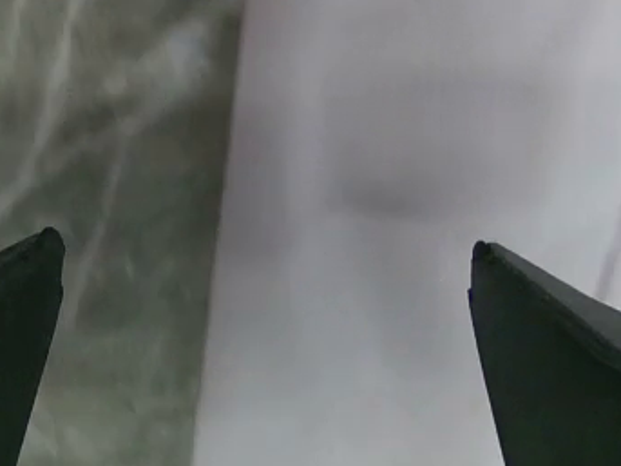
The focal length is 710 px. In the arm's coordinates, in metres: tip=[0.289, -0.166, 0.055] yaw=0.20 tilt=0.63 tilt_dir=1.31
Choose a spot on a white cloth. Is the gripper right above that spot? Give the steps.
White cloth: pixel (477, 93)
Spot straight below the gripper: (222, 186)
Gap right in the picture ≈ 0.072 m
Gap up in the picture ≈ 0.022 m
Picture right, in the arm's axes = (cos(yaw), sin(yaw)) = (cos(0.20), sin(0.20)) = (0.980, 0.199)
Picture up, in the arm's axes = (-sin(yaw), cos(yaw)) = (-0.199, 0.980)
Move = gap right · picture right + gap up · picture up = 0.072 · (0.980, 0.199) + 0.022 · (-0.199, 0.980) = (0.066, 0.036) m
New position = tip + move = (0.289, -0.166) + (0.066, 0.036) = (0.355, -0.130) m
Distance to move = √(0.066² + 0.036²) = 0.075 m
Lined up (within 0.02 m)? 0.075 ≥ 0.02, so no
